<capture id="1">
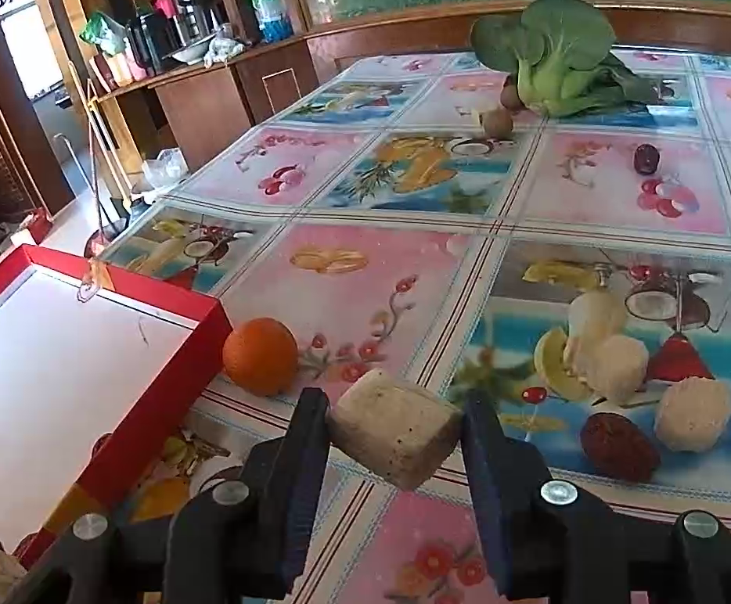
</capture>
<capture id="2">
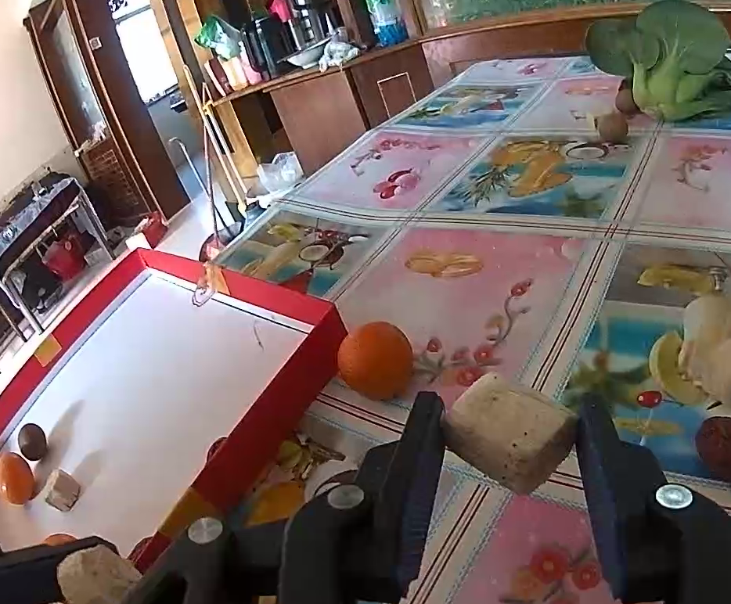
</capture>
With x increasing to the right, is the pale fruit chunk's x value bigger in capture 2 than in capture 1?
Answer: Yes
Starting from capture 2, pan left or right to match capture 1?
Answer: Right
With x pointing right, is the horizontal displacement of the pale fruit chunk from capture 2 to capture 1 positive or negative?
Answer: Negative
